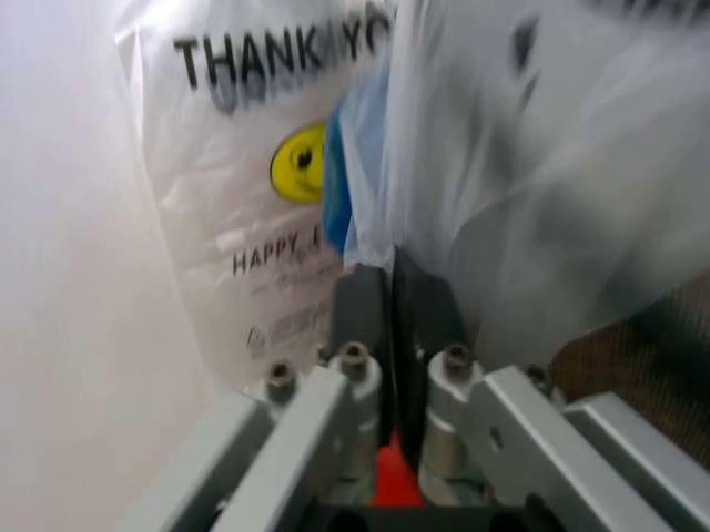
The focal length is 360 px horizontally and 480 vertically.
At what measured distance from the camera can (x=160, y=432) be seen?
14.99 inches

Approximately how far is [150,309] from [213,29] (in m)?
0.20

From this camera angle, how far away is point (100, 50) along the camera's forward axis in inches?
11.21

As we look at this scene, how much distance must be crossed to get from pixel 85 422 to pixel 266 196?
0.23 meters

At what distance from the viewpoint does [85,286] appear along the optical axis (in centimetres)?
31.4

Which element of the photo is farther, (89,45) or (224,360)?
(224,360)

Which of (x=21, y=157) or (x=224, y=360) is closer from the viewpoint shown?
(x=21, y=157)

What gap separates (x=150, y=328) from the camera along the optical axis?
0.35m

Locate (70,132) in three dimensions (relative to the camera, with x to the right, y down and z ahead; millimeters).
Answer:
(-226, -83, 285)

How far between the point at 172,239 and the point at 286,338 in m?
0.13

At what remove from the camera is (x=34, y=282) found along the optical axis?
294 millimetres

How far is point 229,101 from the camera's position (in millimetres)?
318

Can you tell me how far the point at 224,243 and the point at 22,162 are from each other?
0.15 m

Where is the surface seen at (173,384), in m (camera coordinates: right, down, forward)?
(-0.187, 0.089, 0.375)

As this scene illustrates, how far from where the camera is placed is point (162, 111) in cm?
29.5

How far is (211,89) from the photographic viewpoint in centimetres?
30.8

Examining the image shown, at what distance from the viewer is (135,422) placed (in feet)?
1.19

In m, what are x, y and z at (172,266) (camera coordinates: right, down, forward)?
(-0.175, -0.003, 0.349)

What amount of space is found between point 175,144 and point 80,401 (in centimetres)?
20.1

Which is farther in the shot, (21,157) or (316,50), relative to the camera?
(316,50)

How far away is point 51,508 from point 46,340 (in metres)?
0.13
